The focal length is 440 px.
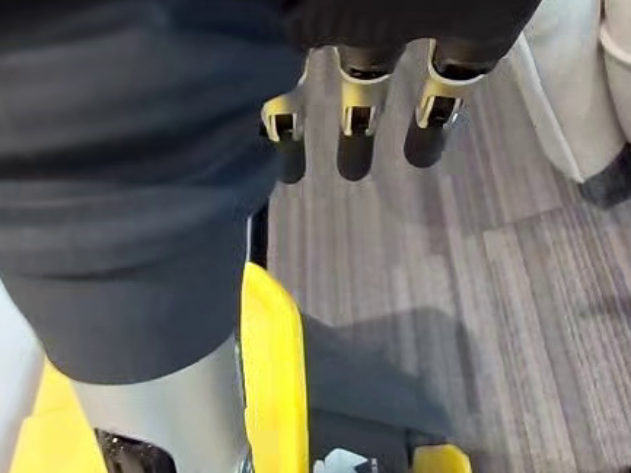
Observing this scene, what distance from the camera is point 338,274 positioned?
81.6 centimetres

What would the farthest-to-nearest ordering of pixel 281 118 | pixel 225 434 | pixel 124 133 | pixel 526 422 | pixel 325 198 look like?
pixel 325 198 > pixel 526 422 > pixel 281 118 > pixel 225 434 > pixel 124 133

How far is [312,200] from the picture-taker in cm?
94.4

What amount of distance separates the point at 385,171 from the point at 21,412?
2.261 ft

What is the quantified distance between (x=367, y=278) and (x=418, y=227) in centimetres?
12.3

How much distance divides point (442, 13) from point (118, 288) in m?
0.073

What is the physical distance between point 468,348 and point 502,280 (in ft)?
0.360

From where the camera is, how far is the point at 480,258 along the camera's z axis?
676mm

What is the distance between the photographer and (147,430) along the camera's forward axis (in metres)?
0.064

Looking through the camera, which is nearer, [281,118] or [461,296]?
[281,118]

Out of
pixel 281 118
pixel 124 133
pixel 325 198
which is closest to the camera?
pixel 124 133

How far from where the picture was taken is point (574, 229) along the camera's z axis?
0.620 metres

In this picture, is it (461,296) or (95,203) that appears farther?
(461,296)

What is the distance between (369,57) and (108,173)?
11.0cm

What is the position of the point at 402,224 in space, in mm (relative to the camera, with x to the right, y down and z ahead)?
(152, -20, 784)

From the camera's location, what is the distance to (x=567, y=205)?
2.103ft

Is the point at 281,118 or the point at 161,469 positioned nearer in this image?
the point at 161,469

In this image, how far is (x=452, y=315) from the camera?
657 mm

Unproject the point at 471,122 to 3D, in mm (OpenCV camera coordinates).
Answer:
(271, -197, 800)

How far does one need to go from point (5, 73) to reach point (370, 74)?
0.129m

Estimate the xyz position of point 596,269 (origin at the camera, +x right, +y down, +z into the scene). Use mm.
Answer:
(358, 44, 583)

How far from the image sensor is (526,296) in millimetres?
613

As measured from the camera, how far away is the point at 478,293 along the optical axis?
651 millimetres
